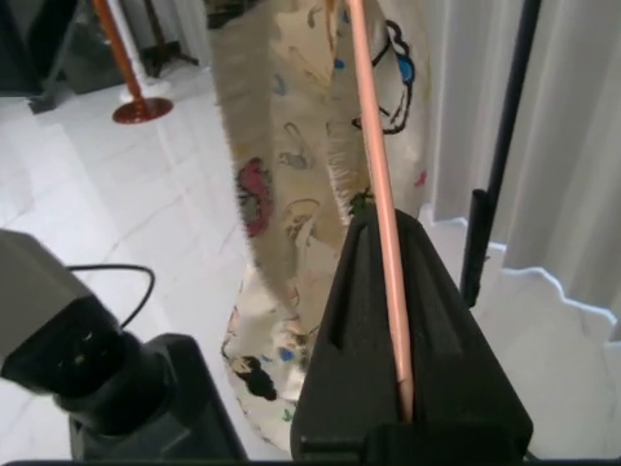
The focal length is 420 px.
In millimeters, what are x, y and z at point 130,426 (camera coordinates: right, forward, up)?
(-178, 427, -192)

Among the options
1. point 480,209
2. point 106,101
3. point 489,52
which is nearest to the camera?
point 480,209

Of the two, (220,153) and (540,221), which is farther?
(220,153)

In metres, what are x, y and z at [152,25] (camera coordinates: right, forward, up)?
(-1.217, 3.312, 1.607)

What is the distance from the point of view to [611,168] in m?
1.067

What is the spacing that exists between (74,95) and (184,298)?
2.481 meters

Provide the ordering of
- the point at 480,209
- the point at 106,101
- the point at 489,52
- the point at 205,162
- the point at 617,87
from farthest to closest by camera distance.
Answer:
the point at 106,101 > the point at 205,162 > the point at 489,52 > the point at 617,87 > the point at 480,209

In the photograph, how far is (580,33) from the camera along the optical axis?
3.229ft

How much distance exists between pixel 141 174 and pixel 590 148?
2044 millimetres

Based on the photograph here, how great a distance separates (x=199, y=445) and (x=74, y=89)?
3.465 metres

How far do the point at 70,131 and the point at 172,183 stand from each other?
1.091 meters

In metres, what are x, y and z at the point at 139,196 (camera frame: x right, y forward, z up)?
(-0.835, 2.123, 0.182)

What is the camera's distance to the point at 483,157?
1.419 metres

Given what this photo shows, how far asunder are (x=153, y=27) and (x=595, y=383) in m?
3.623

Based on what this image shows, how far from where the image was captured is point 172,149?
2.459 meters

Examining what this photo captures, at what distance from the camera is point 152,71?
3.262 metres

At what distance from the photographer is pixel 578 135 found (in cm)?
111.5

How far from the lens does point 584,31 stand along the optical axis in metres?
0.975

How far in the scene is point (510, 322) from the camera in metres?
1.328

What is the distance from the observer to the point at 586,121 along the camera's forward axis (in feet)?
3.546

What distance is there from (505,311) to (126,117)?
2.588m

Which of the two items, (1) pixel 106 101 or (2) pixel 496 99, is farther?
(1) pixel 106 101

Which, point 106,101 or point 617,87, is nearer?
point 617,87
